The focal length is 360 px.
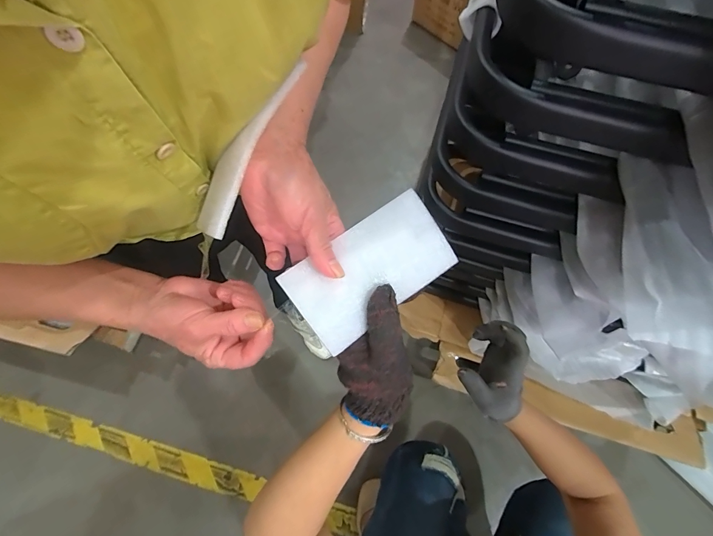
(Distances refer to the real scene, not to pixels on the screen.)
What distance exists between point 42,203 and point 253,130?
0.410 feet

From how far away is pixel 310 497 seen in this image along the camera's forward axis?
331 millimetres

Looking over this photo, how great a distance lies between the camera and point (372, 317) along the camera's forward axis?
29.0cm

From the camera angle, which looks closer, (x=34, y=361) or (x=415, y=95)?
(x=34, y=361)

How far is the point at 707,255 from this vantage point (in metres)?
0.335

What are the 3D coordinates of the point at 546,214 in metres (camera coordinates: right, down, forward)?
(0.287, -0.081, 0.529)

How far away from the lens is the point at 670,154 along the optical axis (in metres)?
0.372

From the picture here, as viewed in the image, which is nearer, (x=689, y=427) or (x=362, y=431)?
(x=362, y=431)

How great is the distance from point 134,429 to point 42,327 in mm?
354

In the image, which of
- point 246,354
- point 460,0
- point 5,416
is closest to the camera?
point 246,354

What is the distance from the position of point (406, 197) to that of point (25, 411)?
1251 mm

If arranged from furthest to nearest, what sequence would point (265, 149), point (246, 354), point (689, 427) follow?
point (689, 427)
point (246, 354)
point (265, 149)

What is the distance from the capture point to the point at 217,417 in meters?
0.980

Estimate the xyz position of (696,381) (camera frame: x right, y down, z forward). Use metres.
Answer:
(0.387, 0.129, 0.392)

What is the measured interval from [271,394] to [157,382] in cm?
32.0

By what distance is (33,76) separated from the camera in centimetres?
15.1

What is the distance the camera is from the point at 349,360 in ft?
0.984

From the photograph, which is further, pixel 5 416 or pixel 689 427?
pixel 5 416

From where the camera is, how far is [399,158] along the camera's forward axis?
4.691 feet

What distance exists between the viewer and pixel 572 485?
1.583 feet

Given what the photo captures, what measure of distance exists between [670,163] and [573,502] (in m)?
0.467

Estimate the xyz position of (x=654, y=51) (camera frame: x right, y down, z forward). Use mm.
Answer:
(247, -179, 289)

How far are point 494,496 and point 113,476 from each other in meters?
1.024
